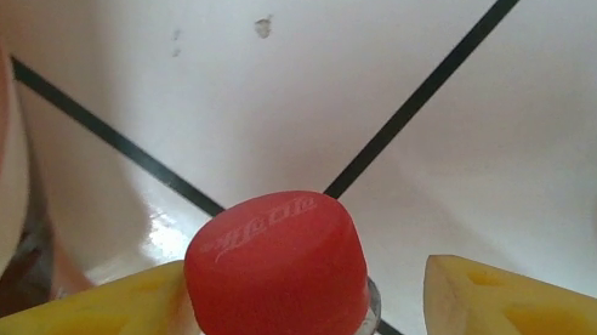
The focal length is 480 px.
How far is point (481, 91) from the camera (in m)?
0.11
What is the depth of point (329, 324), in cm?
7.7
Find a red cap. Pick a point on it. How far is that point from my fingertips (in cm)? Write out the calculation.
Where the fingertips would meet: pixel (313, 282), depth ≈ 9.3 cm
Red cap: pixel (274, 270), depth ≈ 7.5 cm
Ahead = object depth − fingertip depth = 7.5 − 9.3 = -1.8 cm
Right of the fingertips ≈ -0.7 cm
Down from the fingertips ≈ -0.9 cm
Straight-line distance = √(ahead² + right² + down²) = √((-1.8)² + (-0.7)² + (-0.9)²) = 2.1 cm
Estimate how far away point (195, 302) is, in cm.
7.8
